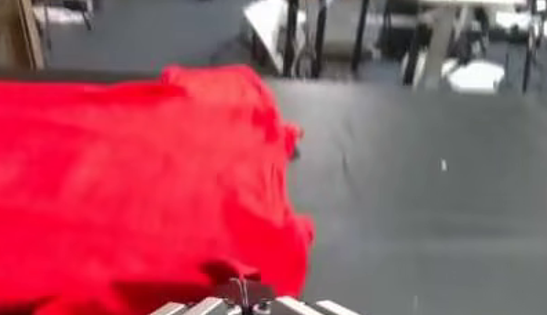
Query: At what distance from the camera does the point at x=392, y=202 appear, in metres?
Result: 0.443 m
Query: At what distance from the camera does the point at x=391, y=58 appear, in metres?
Result: 3.788 m
Query: At what distance from the camera does the point at x=489, y=230 appear, in metres?
Result: 0.415 m
Query: At what distance from the camera does the point at x=321, y=89 appear, in metres?
Result: 0.694 m
